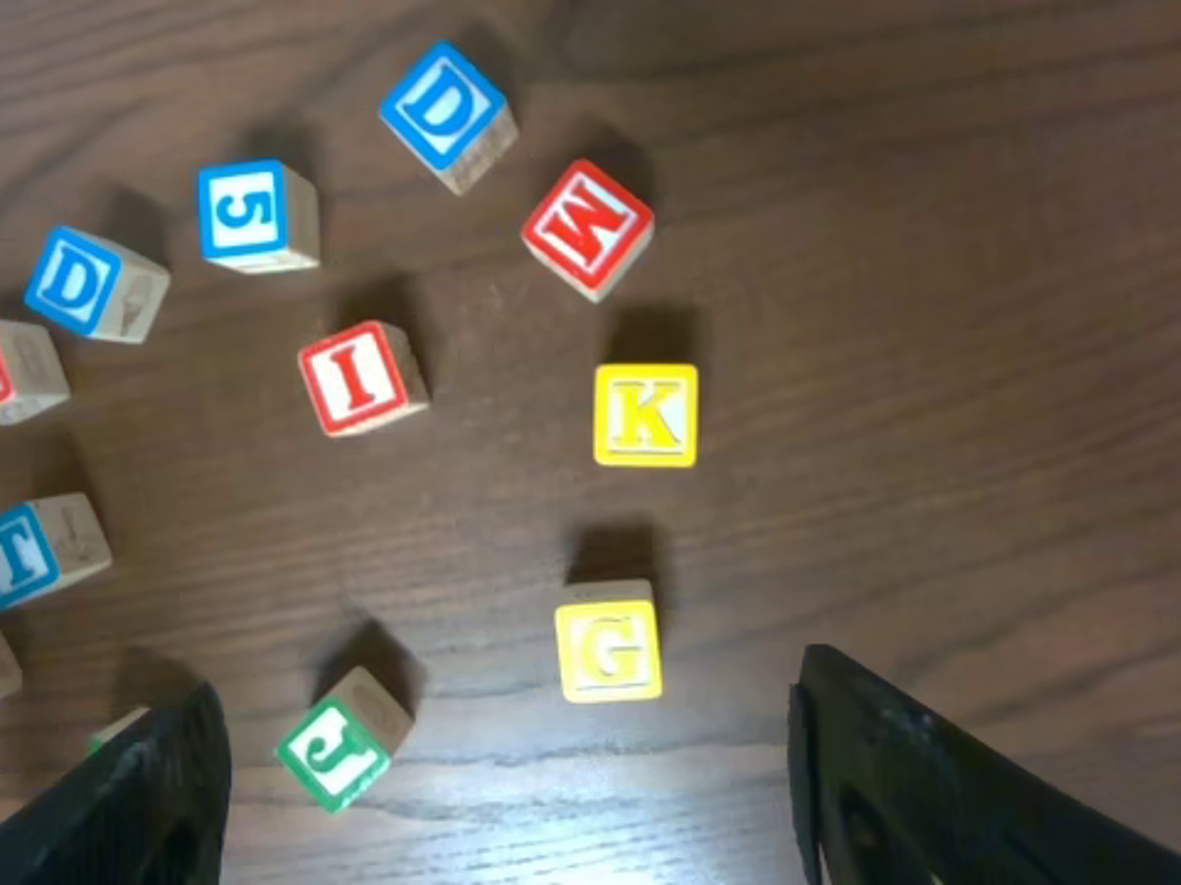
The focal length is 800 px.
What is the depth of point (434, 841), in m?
0.289
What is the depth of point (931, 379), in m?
0.254
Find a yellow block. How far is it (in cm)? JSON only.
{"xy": [645, 394], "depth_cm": 23.9}
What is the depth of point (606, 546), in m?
0.274
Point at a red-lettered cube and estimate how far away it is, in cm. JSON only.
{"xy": [360, 367], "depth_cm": 25.5}
